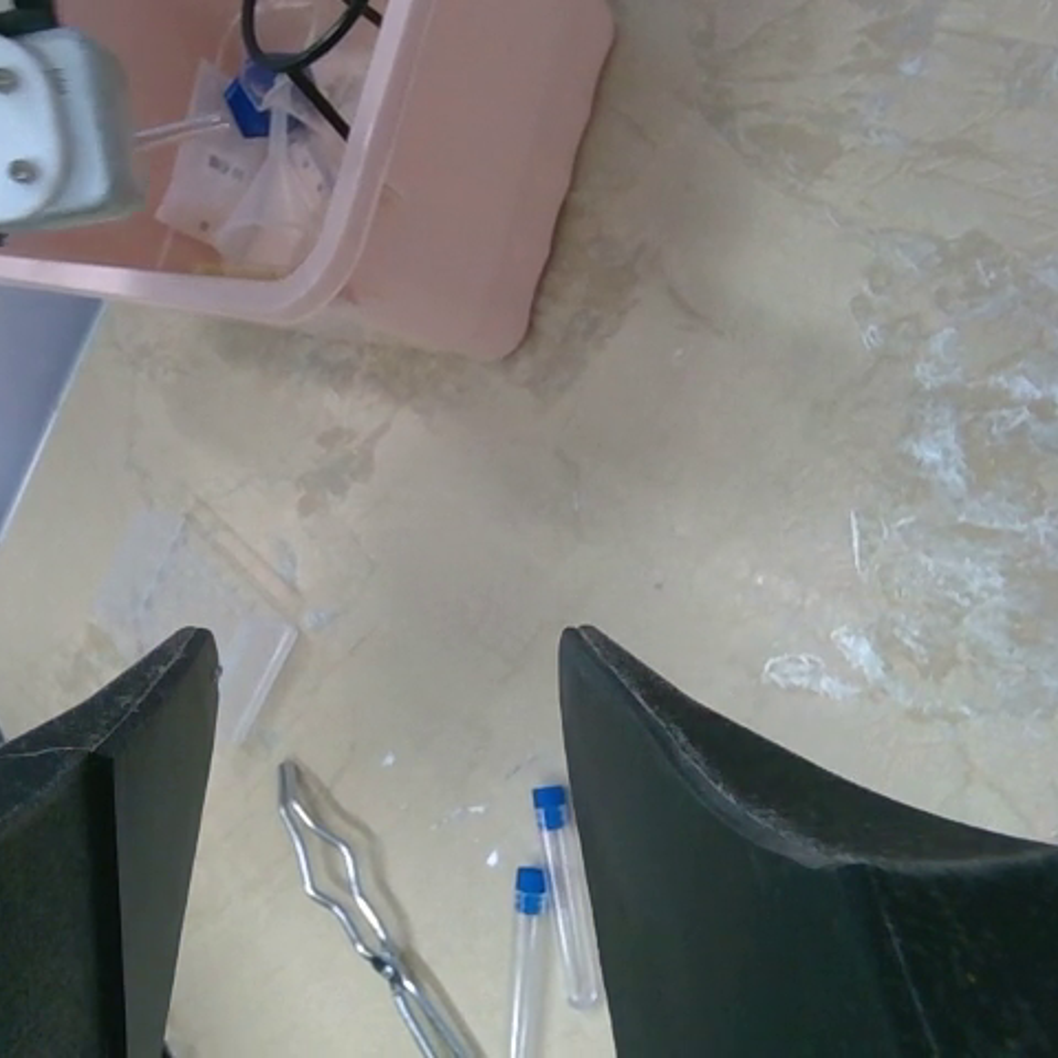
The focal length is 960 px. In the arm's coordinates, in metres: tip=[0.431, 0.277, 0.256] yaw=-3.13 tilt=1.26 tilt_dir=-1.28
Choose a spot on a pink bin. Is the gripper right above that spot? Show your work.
Pink bin: pixel (422, 270)
Spot straight below the gripper: (844, 724)
Gap right in the picture ≈ -0.104 m
Gap up in the picture ≈ 0.167 m
Picture right, in the arm's axes = (cos(yaw), sin(yaw)) = (cos(-3.13), sin(-3.13)) = (-1.000, -0.012)
Picture up, in the arm's axes = (-sin(yaw), cos(yaw)) = (0.012, -1.000)
Move = gap right * picture right + gap up * picture up = -0.104 * (-1.000, -0.012) + 0.167 * (0.012, -1.000) = (0.106, -0.166) m
Target = tip + move = (0.431, 0.277) + (0.106, -0.166) = (0.537, 0.111) m
Distance to move = sqrt(0.106^2 + (-0.166)^2) = 0.197 m
Lined up (within 0.02 m)? 0.197 >= 0.02, so no
